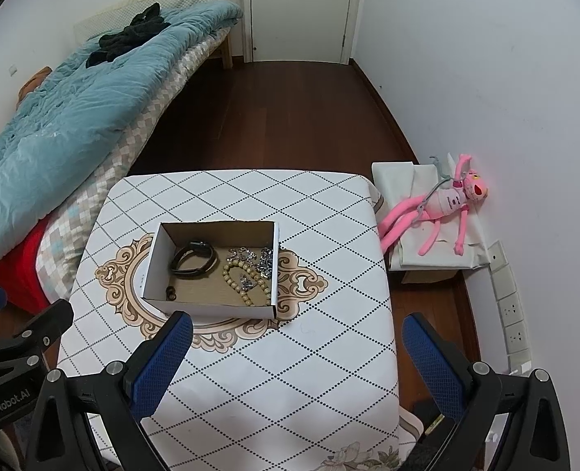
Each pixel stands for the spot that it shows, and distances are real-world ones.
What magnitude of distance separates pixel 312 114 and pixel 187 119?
2.484 feet

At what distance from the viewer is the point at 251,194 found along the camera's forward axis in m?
0.460

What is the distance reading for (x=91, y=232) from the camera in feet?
1.456

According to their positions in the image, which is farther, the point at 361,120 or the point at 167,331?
the point at 361,120

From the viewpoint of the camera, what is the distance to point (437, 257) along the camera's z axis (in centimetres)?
67.1

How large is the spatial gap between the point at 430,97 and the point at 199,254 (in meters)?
1.091

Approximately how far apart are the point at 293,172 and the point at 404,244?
1.360 feet

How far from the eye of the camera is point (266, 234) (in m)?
0.369

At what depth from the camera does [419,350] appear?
0.284 feet

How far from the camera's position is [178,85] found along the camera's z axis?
82.1cm

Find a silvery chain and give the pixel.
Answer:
[264,260]

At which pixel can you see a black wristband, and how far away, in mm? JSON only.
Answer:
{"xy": [194, 264], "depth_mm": 381}

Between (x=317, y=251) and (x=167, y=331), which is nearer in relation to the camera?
(x=167, y=331)

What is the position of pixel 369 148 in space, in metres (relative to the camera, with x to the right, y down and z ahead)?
(0.414, -0.457, 1.228)

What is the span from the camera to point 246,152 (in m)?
1.178

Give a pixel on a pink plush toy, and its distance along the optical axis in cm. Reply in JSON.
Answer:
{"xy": [438, 209], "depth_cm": 71.8}

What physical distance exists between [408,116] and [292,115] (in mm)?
660

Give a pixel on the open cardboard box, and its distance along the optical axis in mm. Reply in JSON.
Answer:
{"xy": [213, 311], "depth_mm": 314}

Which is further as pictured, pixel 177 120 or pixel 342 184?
pixel 177 120

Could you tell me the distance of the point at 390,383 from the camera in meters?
0.292

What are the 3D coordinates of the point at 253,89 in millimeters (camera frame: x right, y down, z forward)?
(-262, -1022, 1541)

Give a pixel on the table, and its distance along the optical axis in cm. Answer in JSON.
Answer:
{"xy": [258, 393], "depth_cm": 28.7}
